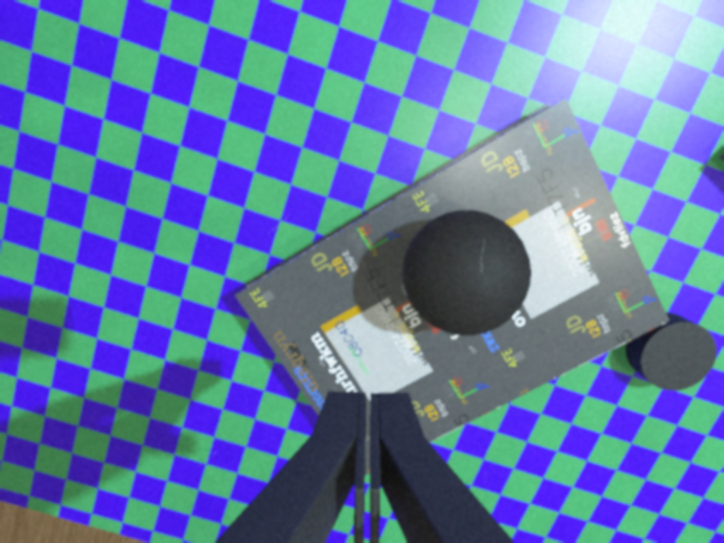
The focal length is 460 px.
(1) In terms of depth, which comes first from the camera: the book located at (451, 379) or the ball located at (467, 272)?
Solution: the ball
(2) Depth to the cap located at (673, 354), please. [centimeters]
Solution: roughly 25.5 cm
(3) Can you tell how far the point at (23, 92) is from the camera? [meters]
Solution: roughly 0.240 m
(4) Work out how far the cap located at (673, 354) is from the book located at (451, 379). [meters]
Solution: roughly 0.124 m
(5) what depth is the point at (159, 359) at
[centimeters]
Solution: roughly 27.6 cm
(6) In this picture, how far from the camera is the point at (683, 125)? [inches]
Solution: roughly 9.5 in
